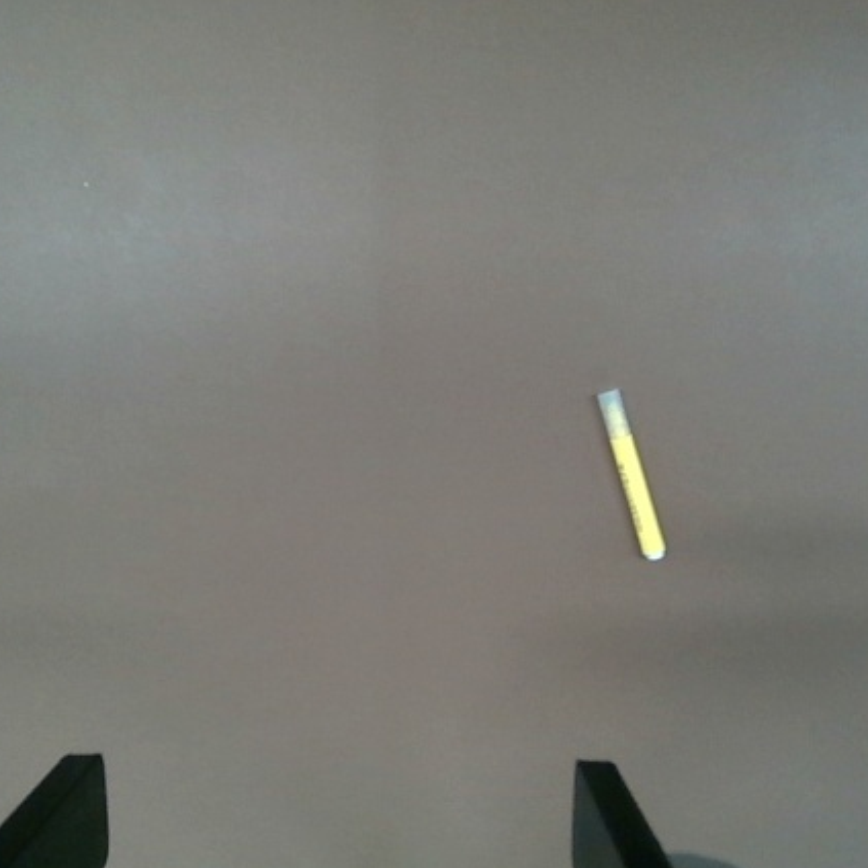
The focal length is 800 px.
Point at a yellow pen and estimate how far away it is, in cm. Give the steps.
Position in the image: (631, 475)
Endpoints: (608, 392), (657, 559)
Size in pixels = sqrt((657 - 608)^2 + (559 - 392)^2) = 174 px
True size ≈ 13.4 cm
Depth = focal length * true size / size in pixels = 800 * 13.4 / 174 = 61.6 cm
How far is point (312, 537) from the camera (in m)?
0.62
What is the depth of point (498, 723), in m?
0.64
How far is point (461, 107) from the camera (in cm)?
55.6
